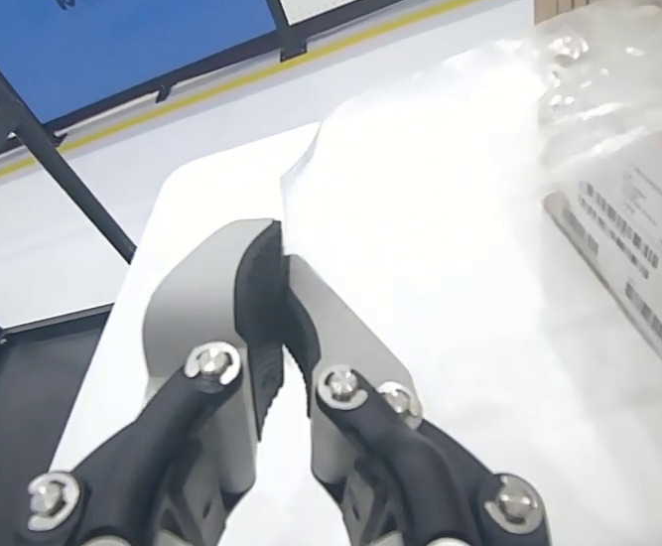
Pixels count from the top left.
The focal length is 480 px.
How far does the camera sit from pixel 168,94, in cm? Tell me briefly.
The depth of pixel 168,94 is 245.8 cm.
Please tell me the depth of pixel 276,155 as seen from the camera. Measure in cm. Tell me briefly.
From where the picture was taken, pixel 276,155 is about 43.0 cm away.
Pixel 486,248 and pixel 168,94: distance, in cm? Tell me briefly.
As the crow flies, pixel 486,248 to pixel 168,94 is 256.1 cm.
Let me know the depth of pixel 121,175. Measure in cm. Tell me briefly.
Pixel 121,175 has a depth from the camera of 199.7 cm.
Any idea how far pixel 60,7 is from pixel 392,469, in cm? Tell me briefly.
Between pixel 60,7 and pixel 392,469, the distance is 265.0 cm.
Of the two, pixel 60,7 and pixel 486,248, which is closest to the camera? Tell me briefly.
Of pixel 60,7 and pixel 486,248, the shallower in depth is pixel 486,248.
